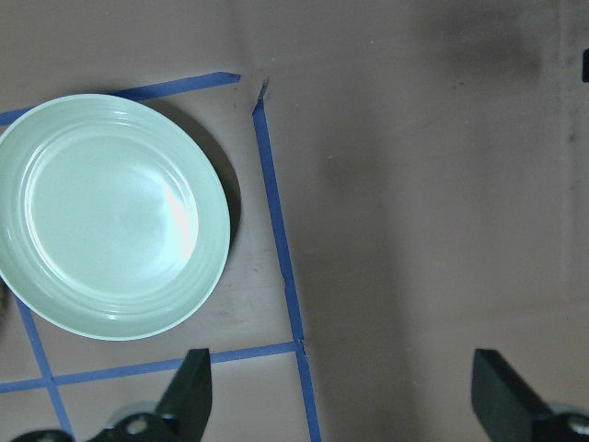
How far past the fingertips, in the pointing direction, is the plate at (115, 214) (centimeters)?
Around 19.8 cm to go.
wrist cam: the plate at (115, 214) above or below the jaws' center line, how far
In centimeters, please.
Roughly 4.2 cm up.
The plate at (115, 214), relative to the gripper: left side or right side?
Should be left.
